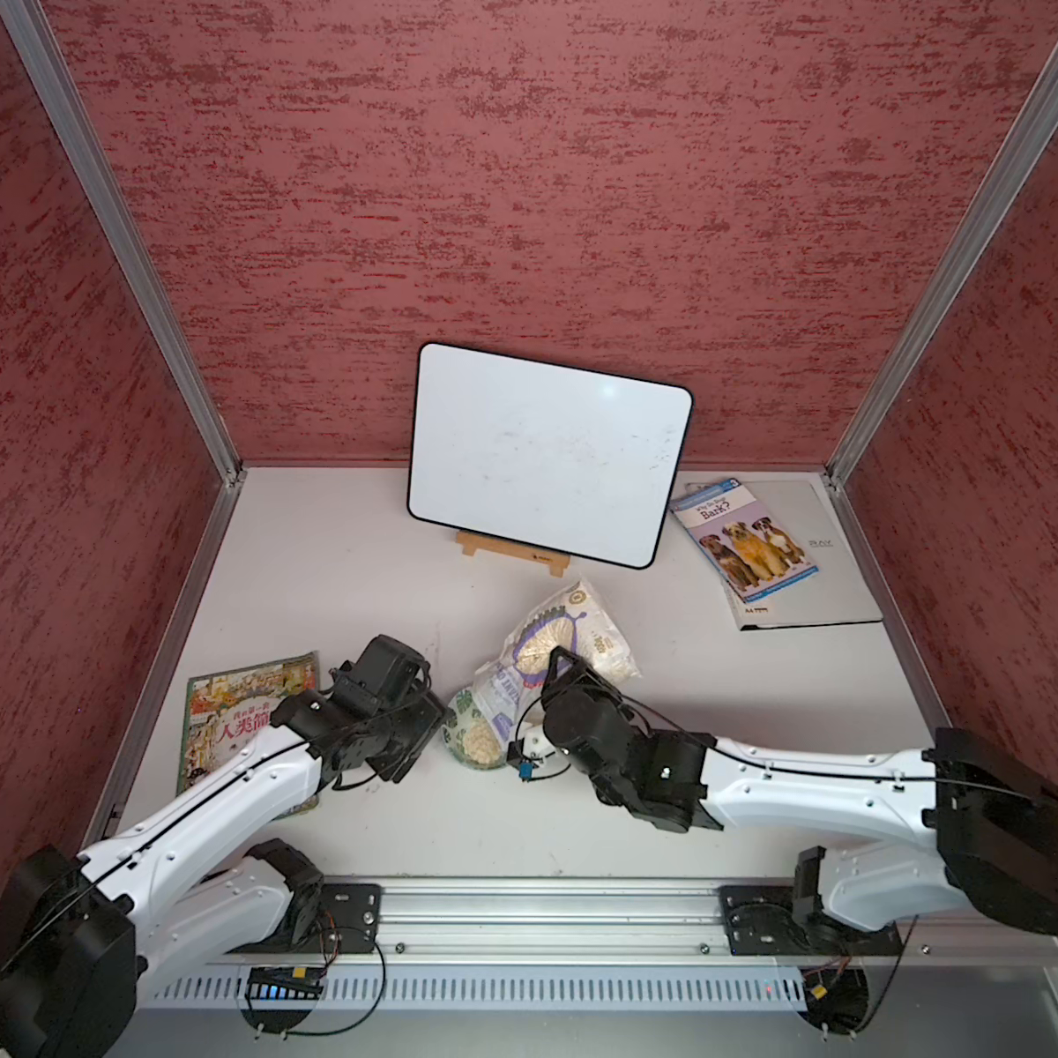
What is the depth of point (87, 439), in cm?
85.4
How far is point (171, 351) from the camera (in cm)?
105.6
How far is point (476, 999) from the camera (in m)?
0.71
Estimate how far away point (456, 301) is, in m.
1.00
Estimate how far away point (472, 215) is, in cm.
89.3
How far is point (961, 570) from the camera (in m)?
0.95
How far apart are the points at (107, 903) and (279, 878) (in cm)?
25.1
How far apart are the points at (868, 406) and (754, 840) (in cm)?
76.3
